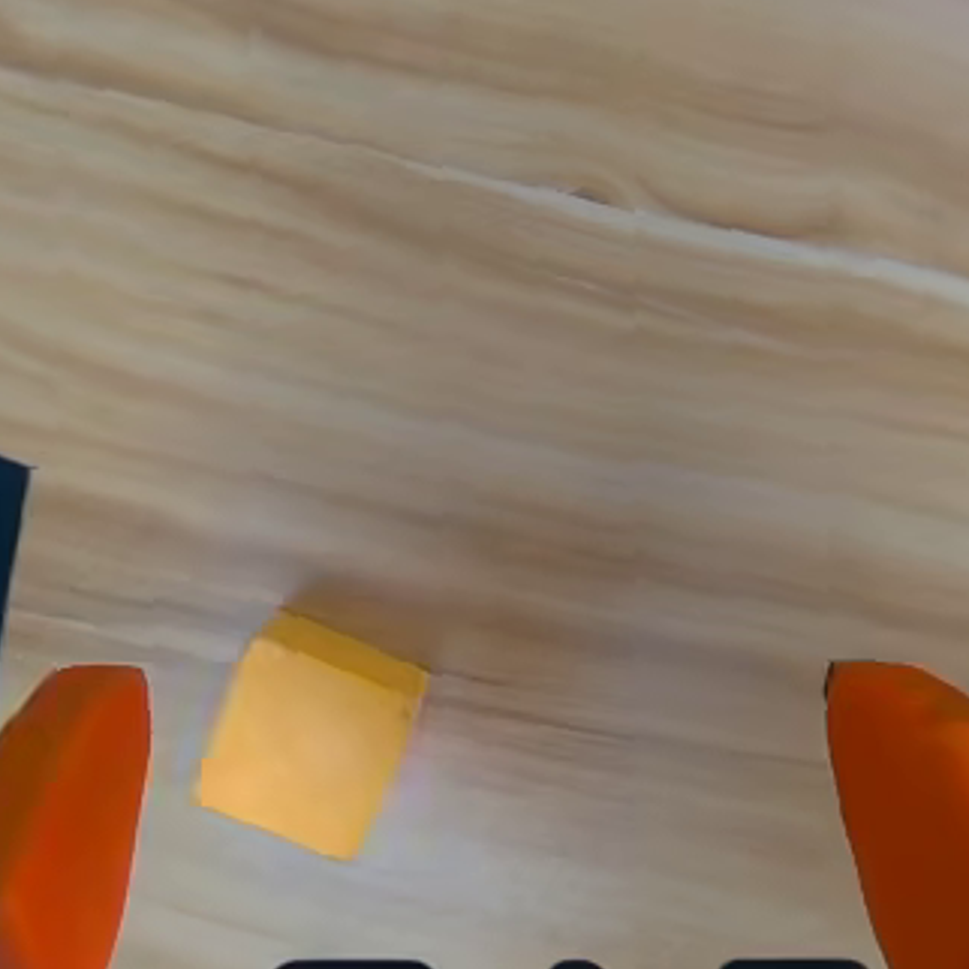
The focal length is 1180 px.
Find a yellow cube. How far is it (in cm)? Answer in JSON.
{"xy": [311, 732], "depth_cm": 24.8}
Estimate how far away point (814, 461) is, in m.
0.277
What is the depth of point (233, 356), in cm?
27.6
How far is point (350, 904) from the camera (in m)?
0.296
